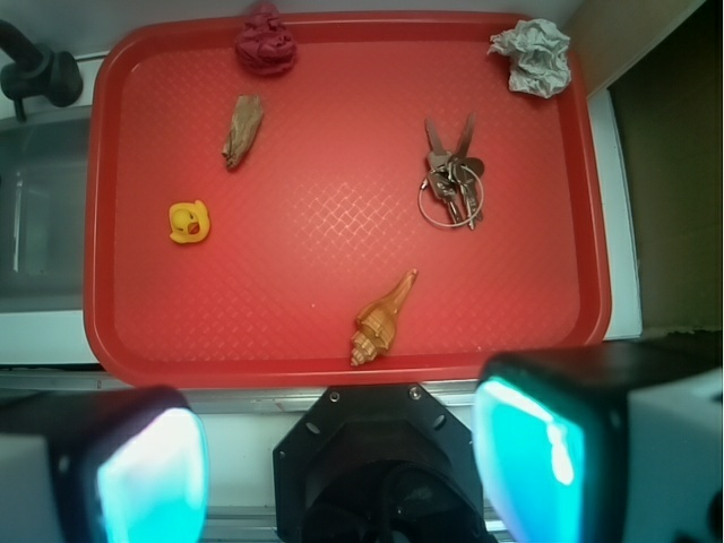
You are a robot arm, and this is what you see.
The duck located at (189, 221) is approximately 30mm in width.
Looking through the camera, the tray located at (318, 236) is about 297mm away.
